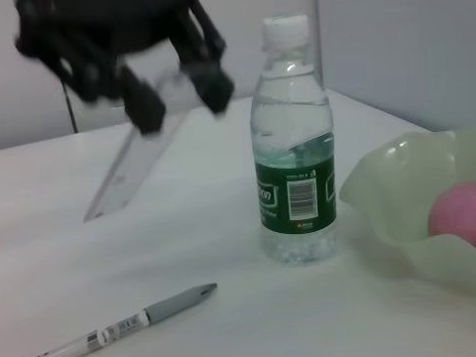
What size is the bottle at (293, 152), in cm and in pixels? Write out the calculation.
Real size ≈ 17.7 cm
Opposite edges: (286, 16), (299, 263)
Size in pixels = √((299 - 286)² + (263 - 16)²) = 247 px
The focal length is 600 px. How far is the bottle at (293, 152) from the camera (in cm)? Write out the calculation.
Distance from the camera = focal length · real size / size in pixels = 600 · 17.7 / 247 = 43.0 cm
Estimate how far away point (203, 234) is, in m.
0.513
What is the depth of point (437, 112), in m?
0.682
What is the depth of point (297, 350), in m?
0.371
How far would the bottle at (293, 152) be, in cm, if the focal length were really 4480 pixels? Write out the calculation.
Distance from the camera = focal length · real size / size in pixels = 4480 · 17.7 / 247 = 321.0 cm
